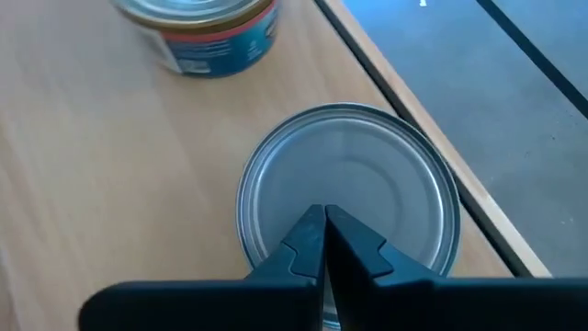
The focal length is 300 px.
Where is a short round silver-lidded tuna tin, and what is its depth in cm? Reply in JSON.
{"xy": [344, 156], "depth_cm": 13.1}
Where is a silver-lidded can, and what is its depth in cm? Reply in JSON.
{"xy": [207, 37], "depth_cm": 13.5}
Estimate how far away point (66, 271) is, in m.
0.132
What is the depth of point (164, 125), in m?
0.156
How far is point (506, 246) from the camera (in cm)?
14.9
